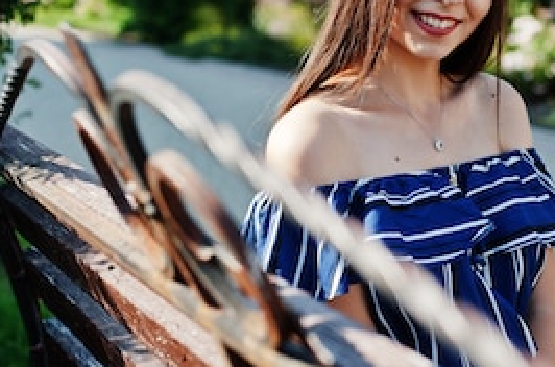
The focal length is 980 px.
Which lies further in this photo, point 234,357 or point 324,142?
point 324,142

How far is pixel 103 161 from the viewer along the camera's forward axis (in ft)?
3.75

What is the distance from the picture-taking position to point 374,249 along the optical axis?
31.7 inches

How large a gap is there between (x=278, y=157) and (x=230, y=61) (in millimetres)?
17544

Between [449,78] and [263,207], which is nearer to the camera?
[263,207]

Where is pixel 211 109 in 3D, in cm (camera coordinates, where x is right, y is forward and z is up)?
(-83, 1270, 95)

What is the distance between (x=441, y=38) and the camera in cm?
210

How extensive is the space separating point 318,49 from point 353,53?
89mm

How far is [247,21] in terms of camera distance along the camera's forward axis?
2381cm

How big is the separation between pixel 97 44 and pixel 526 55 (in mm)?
12854

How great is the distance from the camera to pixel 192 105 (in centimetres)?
83

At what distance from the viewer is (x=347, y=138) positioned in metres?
2.05

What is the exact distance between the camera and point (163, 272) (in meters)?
1.14

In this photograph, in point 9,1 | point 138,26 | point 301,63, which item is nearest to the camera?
point 301,63

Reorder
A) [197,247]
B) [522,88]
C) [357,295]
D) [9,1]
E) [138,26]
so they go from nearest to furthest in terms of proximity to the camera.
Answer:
[197,247]
[357,295]
[9,1]
[522,88]
[138,26]

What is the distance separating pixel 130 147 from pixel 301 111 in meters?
1.10

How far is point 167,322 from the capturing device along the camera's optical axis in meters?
1.34

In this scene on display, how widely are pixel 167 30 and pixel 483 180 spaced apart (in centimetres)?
2174

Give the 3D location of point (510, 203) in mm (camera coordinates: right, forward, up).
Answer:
(506, 2113, -44)

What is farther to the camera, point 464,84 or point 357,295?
point 464,84

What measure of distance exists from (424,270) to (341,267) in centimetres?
18

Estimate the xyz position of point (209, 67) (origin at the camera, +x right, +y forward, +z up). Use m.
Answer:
(-1.25, 18.47, 2.17)

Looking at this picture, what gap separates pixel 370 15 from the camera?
2.10 metres
